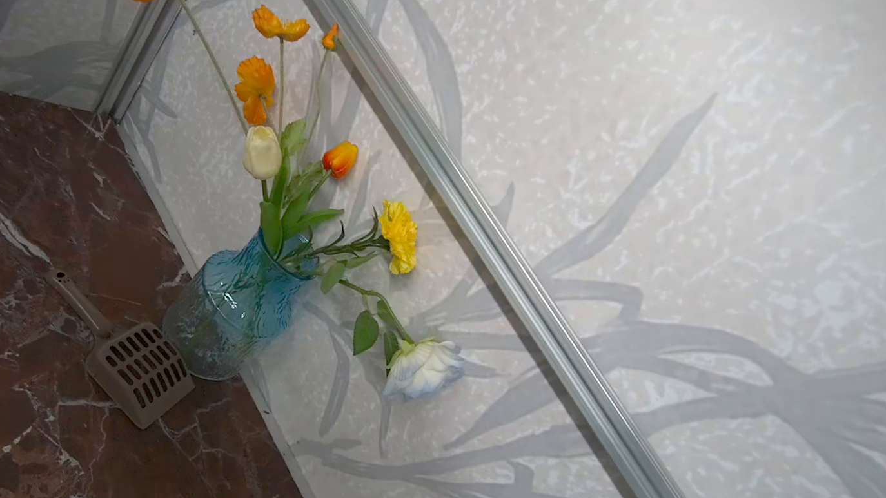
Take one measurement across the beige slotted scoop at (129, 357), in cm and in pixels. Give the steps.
True size ≈ 19.7 cm
Endpoints: (50, 270), (172, 405)
Apparent size = √((172 - 50)² + (405 - 270)²) = 182 px
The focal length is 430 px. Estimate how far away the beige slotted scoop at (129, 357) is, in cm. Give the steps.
Distance = focal length · true size / apparent size = 430 · 19.7 / 182 = 46.5 cm
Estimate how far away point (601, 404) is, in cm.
39.0
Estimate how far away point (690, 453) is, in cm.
39.8
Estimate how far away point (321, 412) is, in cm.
59.8
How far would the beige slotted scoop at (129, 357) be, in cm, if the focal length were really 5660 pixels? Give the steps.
Distance = focal length · true size / apparent size = 5660 · 19.7 / 182 = 612.6 cm
